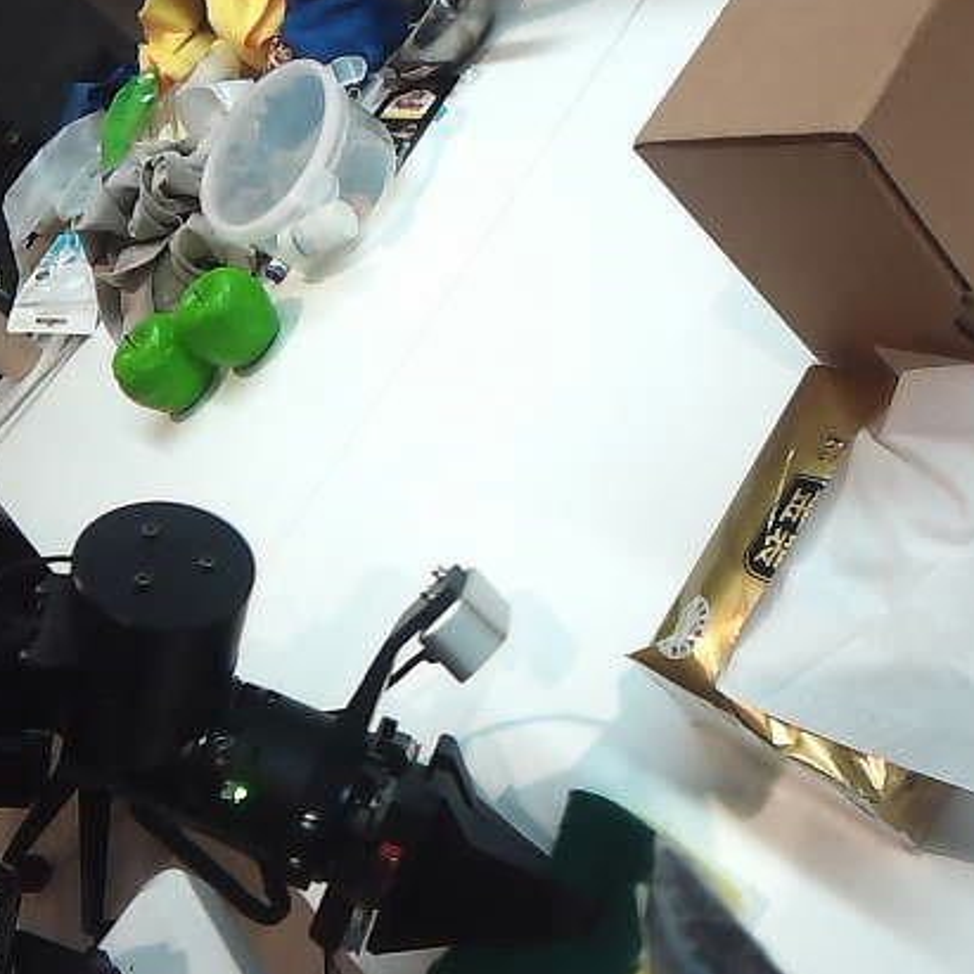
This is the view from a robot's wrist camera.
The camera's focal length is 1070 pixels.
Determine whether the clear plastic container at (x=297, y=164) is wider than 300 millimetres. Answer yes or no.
No.
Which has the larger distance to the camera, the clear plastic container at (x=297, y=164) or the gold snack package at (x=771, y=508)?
The clear plastic container.
